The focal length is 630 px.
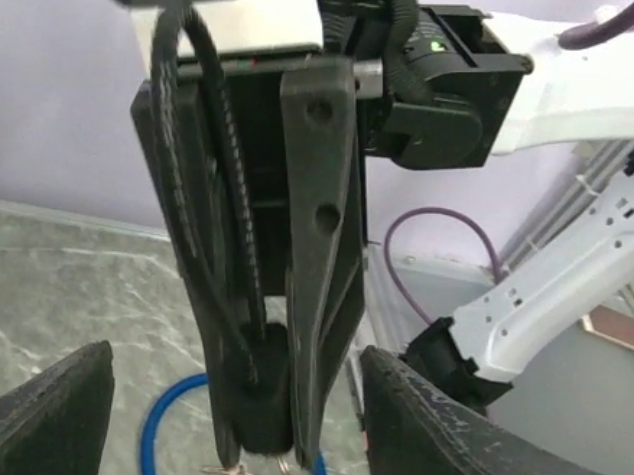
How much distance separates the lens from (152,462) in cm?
50.6

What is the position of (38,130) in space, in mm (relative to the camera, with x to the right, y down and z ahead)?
(-296, -114, 648)

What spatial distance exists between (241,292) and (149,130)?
2.33 inches

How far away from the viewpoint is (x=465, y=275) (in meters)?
0.905

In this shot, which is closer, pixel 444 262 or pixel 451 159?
pixel 451 159

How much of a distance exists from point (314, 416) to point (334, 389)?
1.541ft

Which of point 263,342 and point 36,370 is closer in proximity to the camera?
point 263,342

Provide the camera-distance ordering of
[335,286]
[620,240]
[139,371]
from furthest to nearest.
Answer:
1. [139,371]
2. [620,240]
3. [335,286]

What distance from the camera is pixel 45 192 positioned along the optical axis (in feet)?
2.288

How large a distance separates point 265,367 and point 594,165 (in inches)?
28.76

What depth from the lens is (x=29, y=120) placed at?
0.638 metres

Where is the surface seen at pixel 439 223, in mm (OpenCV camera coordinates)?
(164, -18, 867)

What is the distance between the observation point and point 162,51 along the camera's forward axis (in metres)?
0.173

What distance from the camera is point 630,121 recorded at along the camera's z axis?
0.363 m

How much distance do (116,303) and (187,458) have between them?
0.593ft

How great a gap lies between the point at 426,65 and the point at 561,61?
0.261 ft

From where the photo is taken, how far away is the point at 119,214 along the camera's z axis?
73.7 cm

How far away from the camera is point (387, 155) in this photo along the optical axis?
31.2 cm

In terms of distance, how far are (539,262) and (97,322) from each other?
0.406 meters

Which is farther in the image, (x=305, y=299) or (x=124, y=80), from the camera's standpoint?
(x=124, y=80)

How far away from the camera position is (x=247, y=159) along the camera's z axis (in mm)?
210

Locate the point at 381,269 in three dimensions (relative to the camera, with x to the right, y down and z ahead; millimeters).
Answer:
(84, 43, 837)

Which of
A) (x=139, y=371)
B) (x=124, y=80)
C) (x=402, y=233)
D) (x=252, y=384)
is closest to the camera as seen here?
(x=252, y=384)
